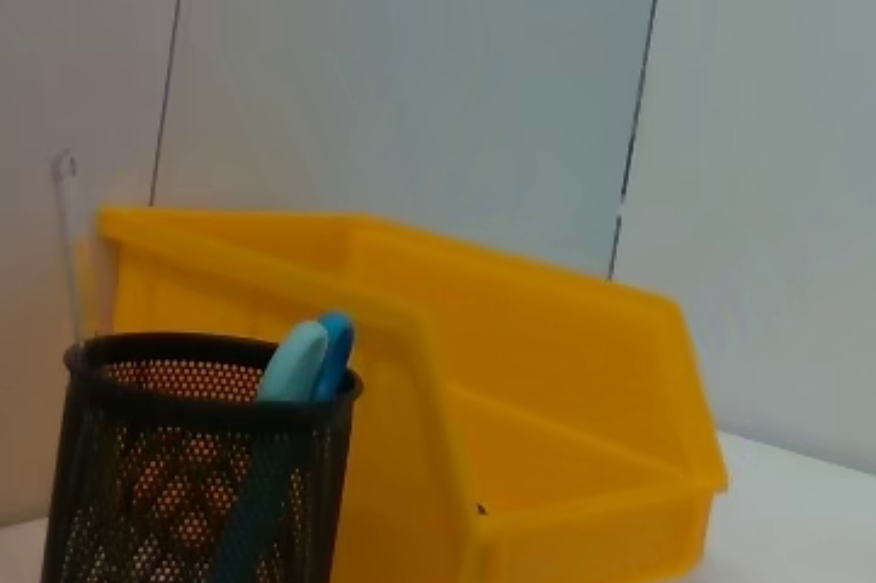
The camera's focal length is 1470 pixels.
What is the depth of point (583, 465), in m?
0.574
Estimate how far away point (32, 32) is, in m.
0.539
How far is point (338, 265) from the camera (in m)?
0.667
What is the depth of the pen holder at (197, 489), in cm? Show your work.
Physical span ~ 7.5 cm
Edge pixels: (50, 533), (329, 567)
Apparent span = sqrt((329 - 50)**2 + (567 - 533)**2) = 281 px
Distance = focal length * physical span / apparent span = 1470 * 7.5 / 281 = 39.2 cm
